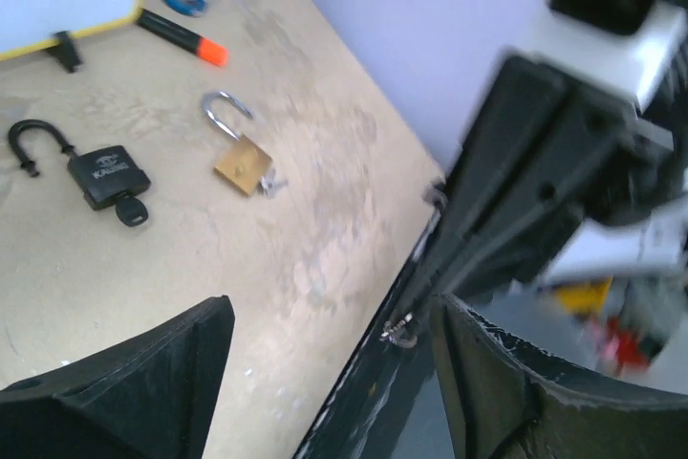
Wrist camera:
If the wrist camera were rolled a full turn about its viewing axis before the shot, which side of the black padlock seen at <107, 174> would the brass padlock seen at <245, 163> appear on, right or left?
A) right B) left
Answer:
A)
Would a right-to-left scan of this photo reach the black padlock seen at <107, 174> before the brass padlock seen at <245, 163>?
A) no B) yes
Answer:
A)
